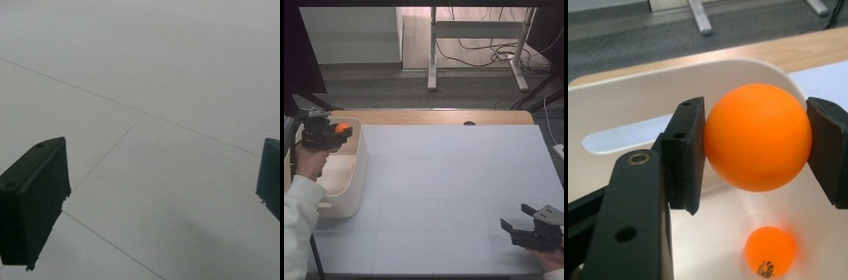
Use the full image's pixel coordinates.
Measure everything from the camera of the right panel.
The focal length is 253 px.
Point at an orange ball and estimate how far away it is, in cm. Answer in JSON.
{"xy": [757, 137], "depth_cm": 9.6}
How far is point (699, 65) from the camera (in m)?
0.15
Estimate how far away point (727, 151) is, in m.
0.10
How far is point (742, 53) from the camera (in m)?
0.41
